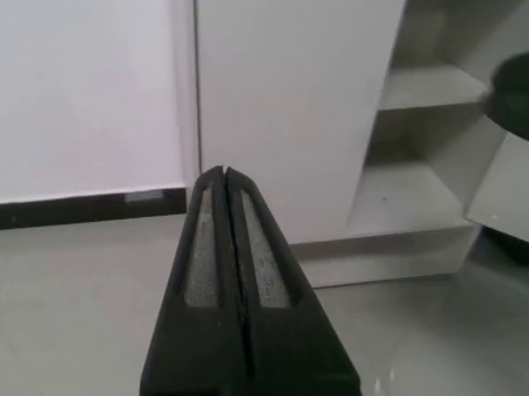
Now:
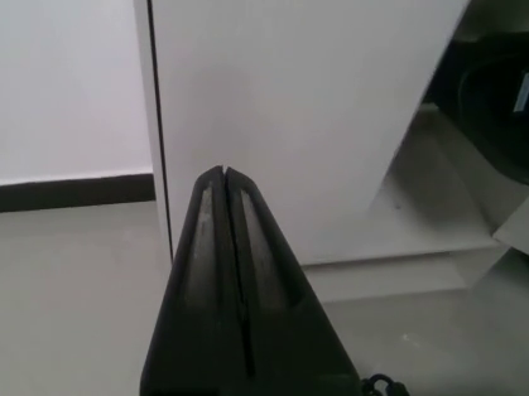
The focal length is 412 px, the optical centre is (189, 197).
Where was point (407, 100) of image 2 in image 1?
[375, 95]
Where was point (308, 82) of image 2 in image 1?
[305, 81]
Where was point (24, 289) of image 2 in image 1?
[75, 283]
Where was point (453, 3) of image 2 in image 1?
[395, 26]
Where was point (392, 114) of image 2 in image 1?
[365, 105]
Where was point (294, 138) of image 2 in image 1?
[298, 124]
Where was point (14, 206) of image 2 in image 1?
[64, 217]
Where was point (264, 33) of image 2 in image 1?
[275, 47]
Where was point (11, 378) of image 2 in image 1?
[68, 352]
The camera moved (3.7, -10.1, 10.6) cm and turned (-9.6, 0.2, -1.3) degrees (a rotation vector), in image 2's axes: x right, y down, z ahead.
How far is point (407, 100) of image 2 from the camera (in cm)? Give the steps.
In image 1: (375, 95)
Lens distortion: small
Corrected for the turn = (375, 95) rotated by (9.6, -0.2, 1.3) degrees = (387, 23)
Shift in y = 23 - 100 = -77 px
Pixels from centre = 23 - 197 = -174 px
Depth = (focal length · move down - pixels from centre · move ahead) / shift = (412 · (-10.1) - (-174) · 10.6) / (-77) = (-4161.2 - (-1844.4)) / (-77) = -2316.8 / (-77) = 30.1 cm
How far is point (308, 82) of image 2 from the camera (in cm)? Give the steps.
In image 1: (305, 81)
Lens distortion: small
Corrected for the turn = (305, 81) rotated by (9.6, -0.2, 1.3) degrees = (314, 5)
Shift in y = 5 - 82 = -77 px
Pixels from centre = 5 - 197 = -192 px
Depth = (focal length · move down - pixels from centre · move ahead) / shift = (412 · (-10.1) - (-192) · 10.6) / (-77) = (-4161.2 - (-2035.2)) / (-77) = -2126 / (-77) = 27.6 cm
